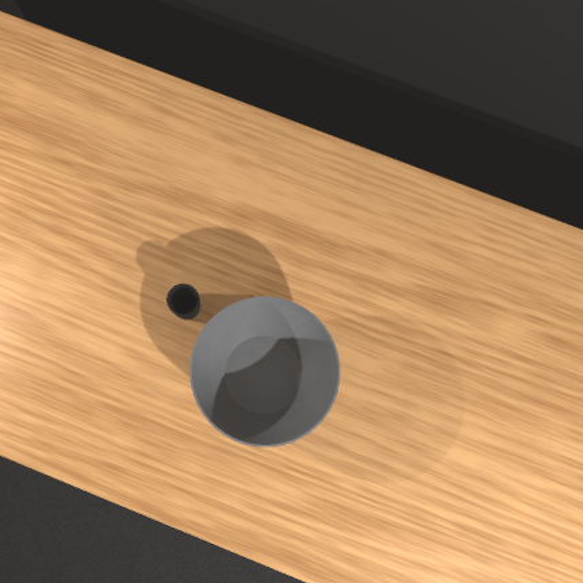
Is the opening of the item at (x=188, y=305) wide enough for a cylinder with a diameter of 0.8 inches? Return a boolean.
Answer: true
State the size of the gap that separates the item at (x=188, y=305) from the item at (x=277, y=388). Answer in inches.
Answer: 1.1 inches
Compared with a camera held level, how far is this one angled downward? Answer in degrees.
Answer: 78°
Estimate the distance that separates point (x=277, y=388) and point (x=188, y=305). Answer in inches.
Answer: 5.6 inches
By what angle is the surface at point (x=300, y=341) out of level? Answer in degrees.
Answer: 60°
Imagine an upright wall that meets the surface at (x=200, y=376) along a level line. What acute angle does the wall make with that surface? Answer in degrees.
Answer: 22°
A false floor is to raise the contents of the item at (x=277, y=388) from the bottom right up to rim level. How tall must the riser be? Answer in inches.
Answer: 2.7 inches
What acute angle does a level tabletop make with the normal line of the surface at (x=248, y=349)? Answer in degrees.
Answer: 89°
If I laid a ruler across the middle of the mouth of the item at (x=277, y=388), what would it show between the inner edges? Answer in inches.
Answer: 6.1 inches
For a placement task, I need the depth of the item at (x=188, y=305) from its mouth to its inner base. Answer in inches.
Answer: 1.6 inches
